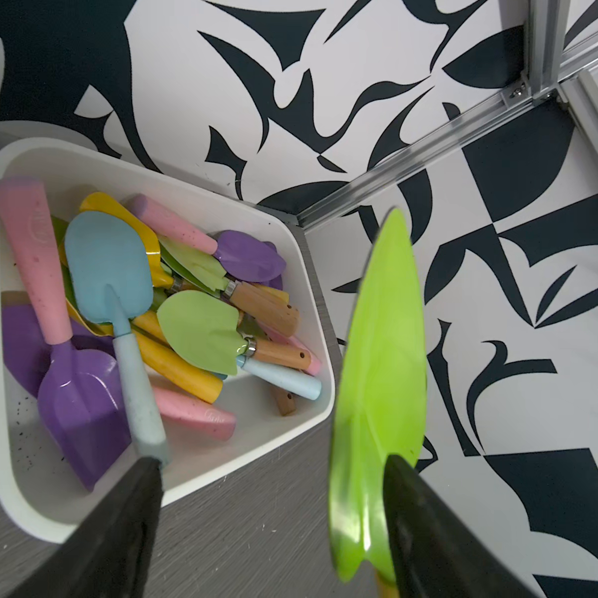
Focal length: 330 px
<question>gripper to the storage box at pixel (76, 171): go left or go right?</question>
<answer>Left.</answer>
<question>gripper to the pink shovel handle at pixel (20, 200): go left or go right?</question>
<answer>Left.</answer>
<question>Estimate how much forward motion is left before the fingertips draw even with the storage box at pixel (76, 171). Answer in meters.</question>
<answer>0.213 metres.</answer>
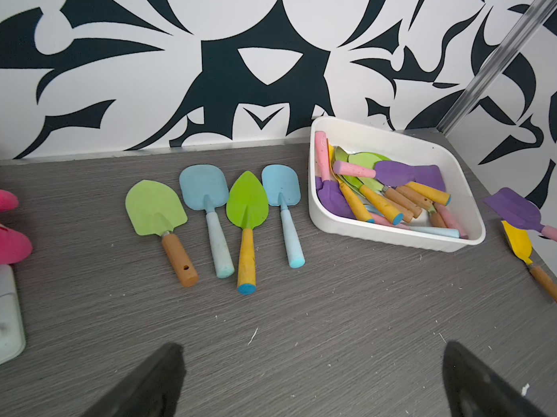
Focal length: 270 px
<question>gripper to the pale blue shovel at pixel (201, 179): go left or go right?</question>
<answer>Left.</answer>
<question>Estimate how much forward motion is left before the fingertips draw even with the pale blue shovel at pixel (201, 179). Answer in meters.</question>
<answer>0.376 metres.</answer>
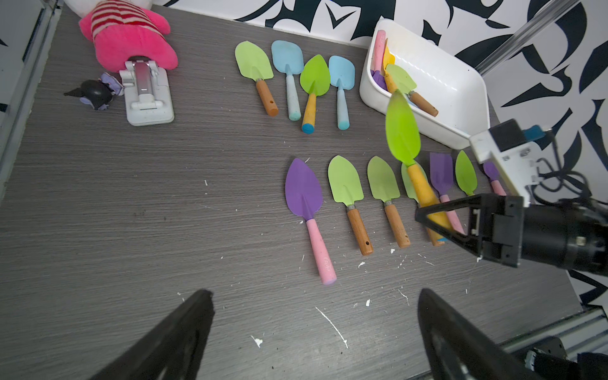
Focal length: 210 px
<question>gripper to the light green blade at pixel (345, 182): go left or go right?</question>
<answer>Right.</answer>
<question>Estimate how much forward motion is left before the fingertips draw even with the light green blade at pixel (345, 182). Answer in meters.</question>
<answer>0.328 metres.</answer>
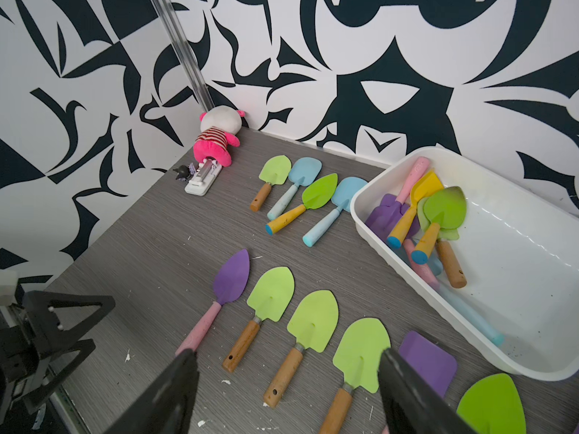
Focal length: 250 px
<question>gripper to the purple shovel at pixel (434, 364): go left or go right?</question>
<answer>Right.</answer>
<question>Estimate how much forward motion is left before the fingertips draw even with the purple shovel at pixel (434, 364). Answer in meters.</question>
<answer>0.163 metres.</answer>
